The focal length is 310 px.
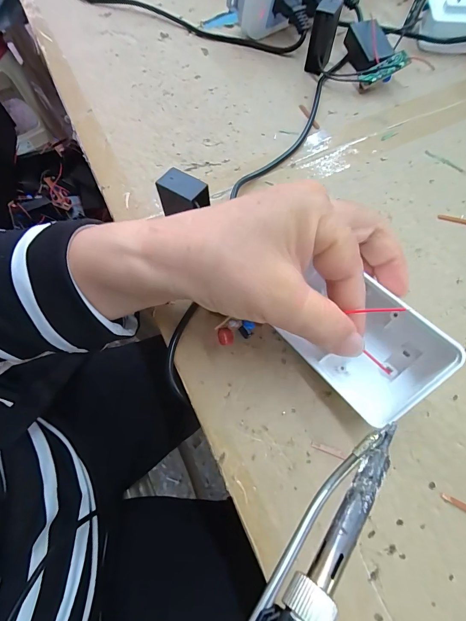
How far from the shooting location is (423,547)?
15.4 cm

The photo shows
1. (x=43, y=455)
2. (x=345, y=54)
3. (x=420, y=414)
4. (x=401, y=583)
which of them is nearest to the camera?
(x=401, y=583)

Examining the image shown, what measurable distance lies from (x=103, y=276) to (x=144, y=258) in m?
0.029

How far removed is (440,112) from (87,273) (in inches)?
13.33

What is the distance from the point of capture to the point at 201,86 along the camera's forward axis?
1.006 ft

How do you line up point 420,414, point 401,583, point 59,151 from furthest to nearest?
point 59,151, point 420,414, point 401,583

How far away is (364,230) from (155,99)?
0.840 feet

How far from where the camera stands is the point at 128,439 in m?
0.369

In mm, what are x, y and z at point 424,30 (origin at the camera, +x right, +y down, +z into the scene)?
(200, -294, 325)

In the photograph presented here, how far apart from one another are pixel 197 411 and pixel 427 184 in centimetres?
25.0

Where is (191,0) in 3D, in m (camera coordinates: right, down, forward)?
(-0.049, -0.362, 0.362)

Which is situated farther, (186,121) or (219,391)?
(186,121)

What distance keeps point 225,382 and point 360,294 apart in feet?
0.300

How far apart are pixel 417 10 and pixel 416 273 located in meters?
0.319

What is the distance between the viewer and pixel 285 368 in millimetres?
192

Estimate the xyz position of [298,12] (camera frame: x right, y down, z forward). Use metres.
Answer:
(0.066, -0.299, 0.311)

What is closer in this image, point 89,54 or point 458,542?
point 458,542

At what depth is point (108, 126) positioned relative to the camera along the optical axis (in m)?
0.281

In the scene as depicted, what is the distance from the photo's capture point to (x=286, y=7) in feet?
1.017

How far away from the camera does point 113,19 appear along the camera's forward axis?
36.4cm

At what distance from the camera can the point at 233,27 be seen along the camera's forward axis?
0.346 meters

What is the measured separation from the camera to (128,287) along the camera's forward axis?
0.503 ft

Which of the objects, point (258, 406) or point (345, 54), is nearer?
point (258, 406)
